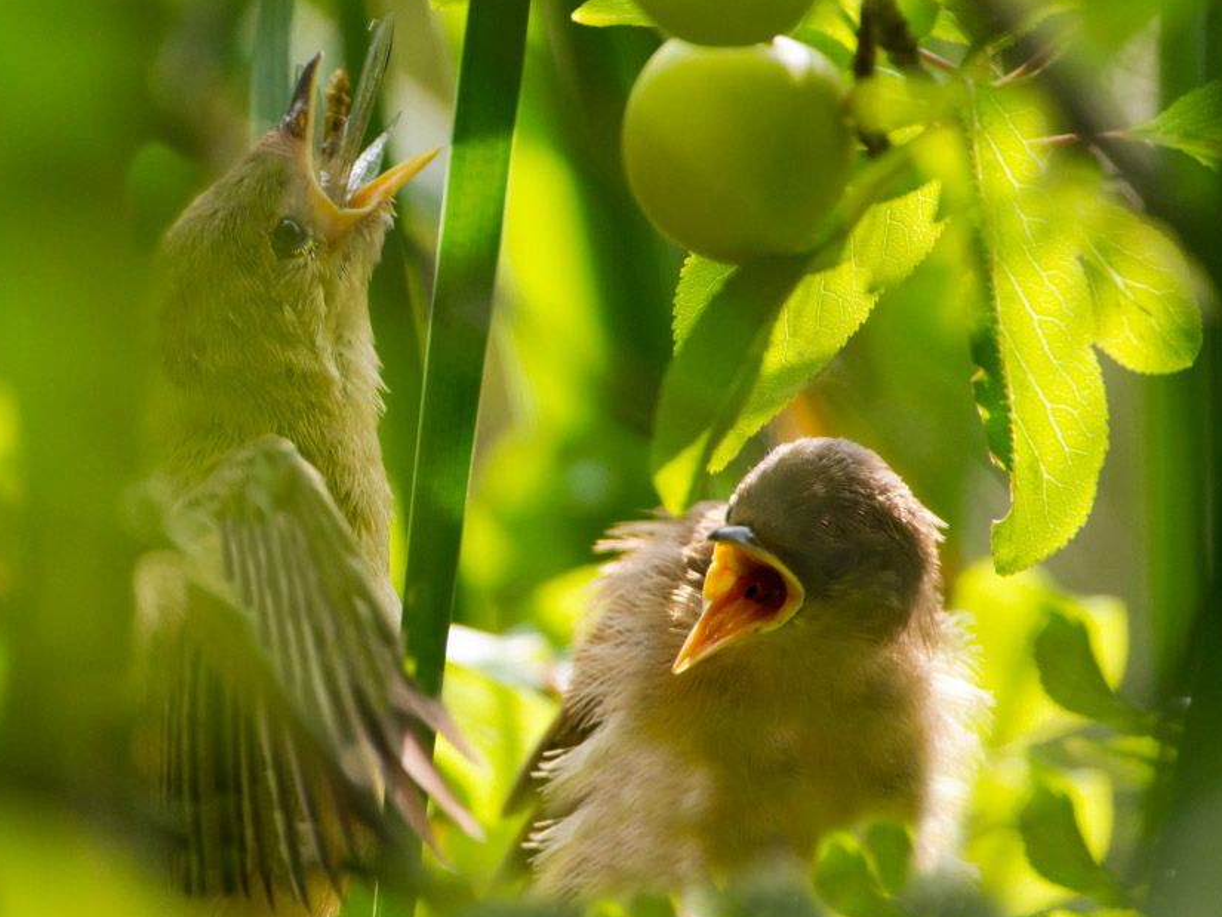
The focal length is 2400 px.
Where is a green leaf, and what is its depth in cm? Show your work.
Location: (1037, 335)
Edges: (1010, 89), (1056, 548)
Size in the image = √((1056 - 1010)² + (548 - 89)²) = 461 px
Physical size ≈ 5.4 cm
Distance from the camera = focal length × physical size / size in the image = 2400 × 5.4 / 461 = 28.1 cm
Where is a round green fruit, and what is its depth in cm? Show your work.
Location: (738, 148)
Edges: (628, 111), (846, 178)
Size in the image = √((846 - 628)² + (178 - 111)²) = 228 px
Physical size ≈ 2.5 cm
Distance from the camera = focal length × physical size / size in the image = 2400 × 2.5 / 228 = 26.3 cm
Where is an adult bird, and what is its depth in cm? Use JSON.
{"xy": [282, 529], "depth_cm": 29.3}
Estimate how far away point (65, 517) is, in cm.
18.6
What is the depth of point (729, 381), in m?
0.297
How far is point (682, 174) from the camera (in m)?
0.258
